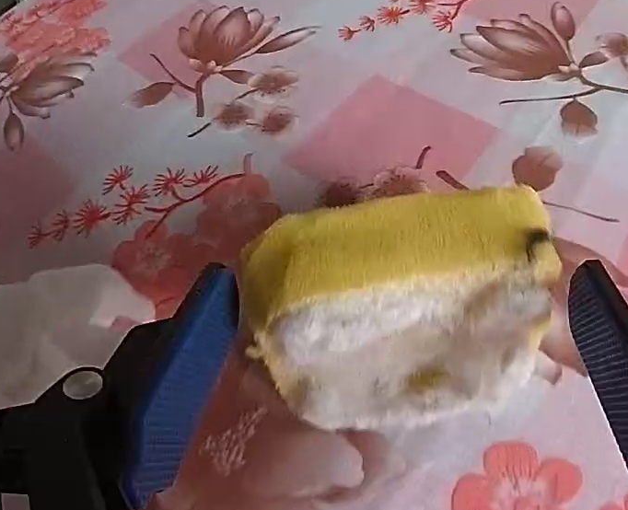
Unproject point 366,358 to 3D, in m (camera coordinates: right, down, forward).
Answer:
(0.010, 0.021, 0.115)

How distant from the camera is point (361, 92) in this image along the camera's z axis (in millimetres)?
211

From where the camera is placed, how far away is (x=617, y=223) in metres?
0.163

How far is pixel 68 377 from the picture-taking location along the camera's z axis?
0.087 metres

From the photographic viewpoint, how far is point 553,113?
19.1cm

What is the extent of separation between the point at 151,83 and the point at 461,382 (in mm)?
183

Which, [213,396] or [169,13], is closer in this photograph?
[213,396]

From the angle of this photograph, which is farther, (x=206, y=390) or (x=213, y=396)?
(x=213, y=396)

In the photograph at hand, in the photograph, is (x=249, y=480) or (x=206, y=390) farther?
(x=249, y=480)

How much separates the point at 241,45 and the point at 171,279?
0.385 ft

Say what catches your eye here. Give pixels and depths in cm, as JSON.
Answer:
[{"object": "crumpled white tissue", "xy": [18, 333], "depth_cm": 17.4}, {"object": "floral tablecloth", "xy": [585, 112], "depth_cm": 18.9}]

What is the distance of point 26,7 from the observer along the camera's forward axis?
29.7cm

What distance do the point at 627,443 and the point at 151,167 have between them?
0.179 m

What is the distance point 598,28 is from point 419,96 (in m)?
0.093

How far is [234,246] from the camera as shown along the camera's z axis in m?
0.182

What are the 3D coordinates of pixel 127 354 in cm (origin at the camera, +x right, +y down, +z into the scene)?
(-3.2, 1.8, 9.4)

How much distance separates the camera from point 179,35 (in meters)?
0.252

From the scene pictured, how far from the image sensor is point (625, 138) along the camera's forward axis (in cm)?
17.9
